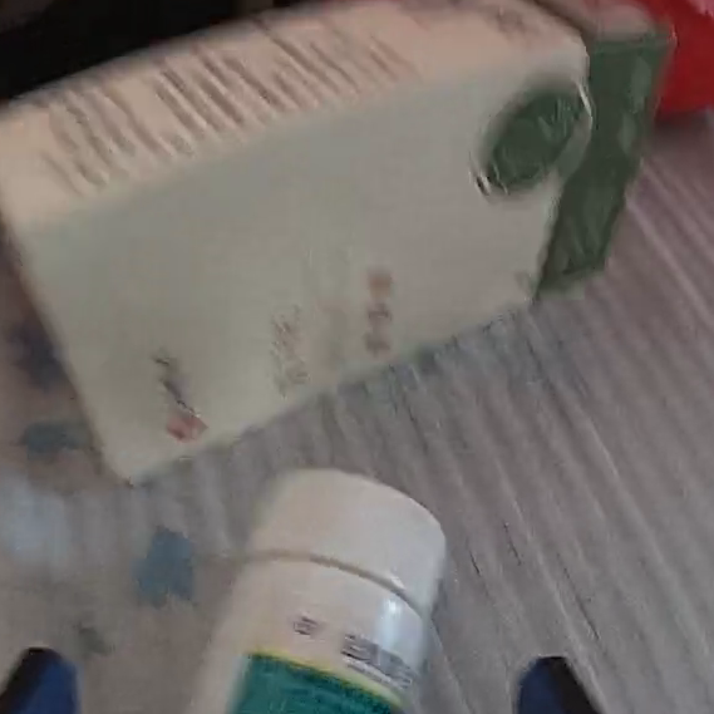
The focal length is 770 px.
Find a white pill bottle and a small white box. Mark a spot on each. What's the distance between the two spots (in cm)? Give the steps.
White pill bottle: at (321, 643), depth ≈ 11.3 cm
Small white box: at (237, 217), depth ≈ 12.0 cm
Offset across the image ≈ 6.8 cm
Depth offset = 12.0 − 11.3 = 0.7 cm
Distance = √(offset across the image² + depth offset²) = √(6.8² + 0.7²) = 6.8 cm
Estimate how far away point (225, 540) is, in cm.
15.6
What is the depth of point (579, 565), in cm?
14.9
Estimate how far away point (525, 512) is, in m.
0.156
